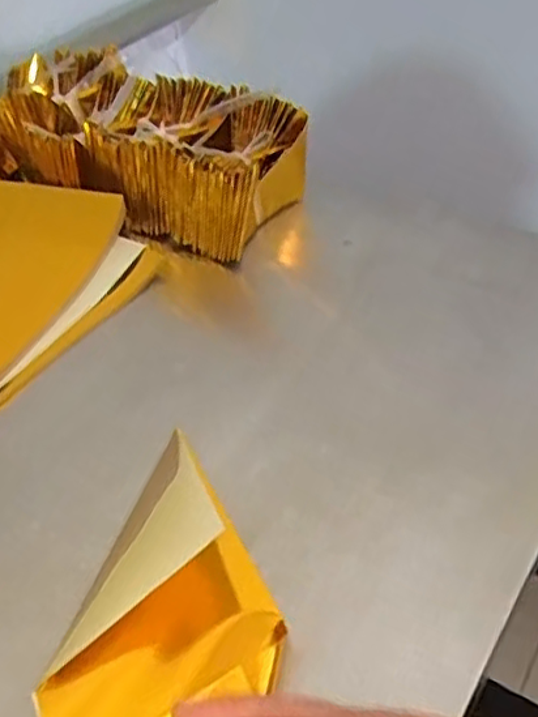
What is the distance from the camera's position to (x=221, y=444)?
408 millimetres

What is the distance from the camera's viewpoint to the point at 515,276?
49.0 cm

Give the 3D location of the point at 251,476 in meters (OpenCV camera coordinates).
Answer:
(-0.009, 0.060, 0.392)

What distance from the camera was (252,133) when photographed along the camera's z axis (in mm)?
535

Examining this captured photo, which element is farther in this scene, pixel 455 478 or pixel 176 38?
pixel 176 38

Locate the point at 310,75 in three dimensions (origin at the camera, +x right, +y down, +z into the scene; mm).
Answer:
(47, -321, 842)

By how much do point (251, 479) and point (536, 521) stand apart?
13.6 centimetres

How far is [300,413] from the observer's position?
16.77 inches

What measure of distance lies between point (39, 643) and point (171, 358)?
6.92 inches

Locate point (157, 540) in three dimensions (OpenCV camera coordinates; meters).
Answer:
(-0.052, 0.084, 0.351)

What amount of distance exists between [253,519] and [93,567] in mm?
81

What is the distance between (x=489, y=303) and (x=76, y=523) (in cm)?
27.9

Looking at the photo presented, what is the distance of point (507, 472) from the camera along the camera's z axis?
1.258 feet

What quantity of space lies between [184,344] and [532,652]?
84.0 centimetres

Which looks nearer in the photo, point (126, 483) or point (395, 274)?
point (126, 483)

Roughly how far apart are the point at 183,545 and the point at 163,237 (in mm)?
268

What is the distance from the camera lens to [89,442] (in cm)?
41.6

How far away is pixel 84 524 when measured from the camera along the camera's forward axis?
1.261ft

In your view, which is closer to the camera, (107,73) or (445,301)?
(445,301)

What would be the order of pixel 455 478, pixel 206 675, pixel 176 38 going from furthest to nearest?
1. pixel 176 38
2. pixel 455 478
3. pixel 206 675

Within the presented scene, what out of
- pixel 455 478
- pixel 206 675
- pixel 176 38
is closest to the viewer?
pixel 206 675

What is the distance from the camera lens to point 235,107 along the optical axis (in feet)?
1.732

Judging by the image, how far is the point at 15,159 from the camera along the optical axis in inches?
23.58
